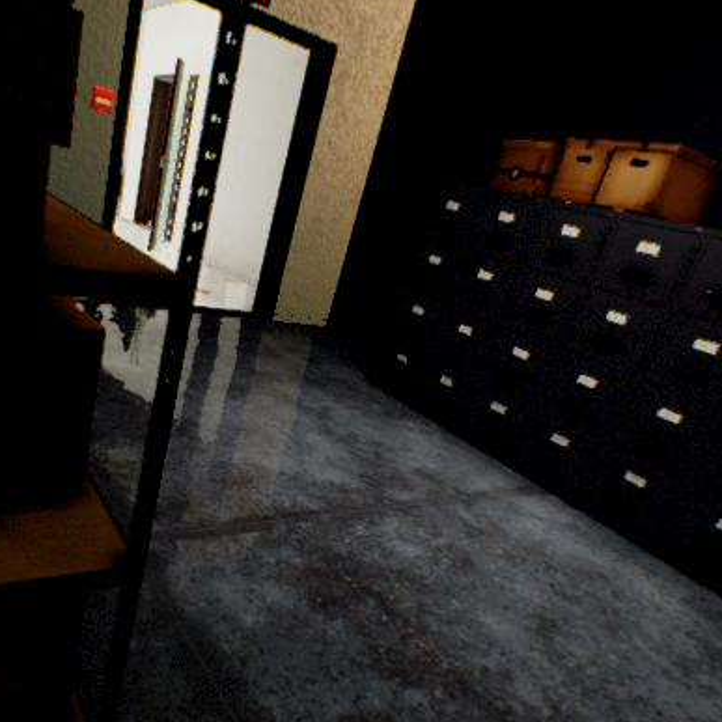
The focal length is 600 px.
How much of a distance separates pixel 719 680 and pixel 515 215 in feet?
7.63

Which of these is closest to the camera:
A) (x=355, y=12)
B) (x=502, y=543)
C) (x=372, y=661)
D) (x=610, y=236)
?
(x=372, y=661)

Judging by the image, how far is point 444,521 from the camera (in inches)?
97.2

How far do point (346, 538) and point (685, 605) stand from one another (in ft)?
4.46

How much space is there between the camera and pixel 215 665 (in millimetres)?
1334

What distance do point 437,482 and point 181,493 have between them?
1.28 m

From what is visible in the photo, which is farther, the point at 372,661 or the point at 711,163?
the point at 711,163

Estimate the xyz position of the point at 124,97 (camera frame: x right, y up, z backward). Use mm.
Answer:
(-1556, 1691, -3918)

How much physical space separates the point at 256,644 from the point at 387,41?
4.84 metres

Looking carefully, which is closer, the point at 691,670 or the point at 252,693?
the point at 252,693

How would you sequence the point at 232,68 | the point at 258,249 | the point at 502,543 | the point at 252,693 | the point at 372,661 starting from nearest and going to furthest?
the point at 232,68 → the point at 252,693 → the point at 372,661 → the point at 502,543 → the point at 258,249

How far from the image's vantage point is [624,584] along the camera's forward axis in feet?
7.90

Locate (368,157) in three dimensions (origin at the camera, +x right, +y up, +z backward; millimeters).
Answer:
(23, 1680, -5332)

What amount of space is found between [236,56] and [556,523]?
260 centimetres

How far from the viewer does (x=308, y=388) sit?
12.0 ft

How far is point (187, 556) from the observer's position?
5.58 ft

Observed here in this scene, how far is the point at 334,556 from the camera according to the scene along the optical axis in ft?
6.42

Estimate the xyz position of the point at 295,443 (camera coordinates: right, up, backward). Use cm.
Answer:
(-32, -40, -279)

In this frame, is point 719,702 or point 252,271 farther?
point 252,271

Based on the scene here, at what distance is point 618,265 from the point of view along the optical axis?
3012 millimetres

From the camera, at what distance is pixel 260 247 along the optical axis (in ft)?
21.7

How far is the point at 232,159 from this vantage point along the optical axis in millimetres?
7169

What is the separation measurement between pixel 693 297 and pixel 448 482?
1.27m
